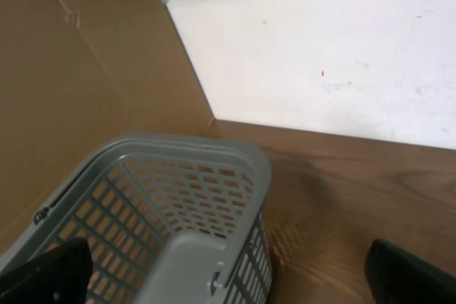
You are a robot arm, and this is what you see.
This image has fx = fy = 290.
how far forward along the tool axis is the grey basket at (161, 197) relative to the finger tips
A: 677 mm B: 2358 mm C: 363 mm D: 1264 mm
C
Is the grey basket sitting left or right of the fingertips?
A: right B: left
B
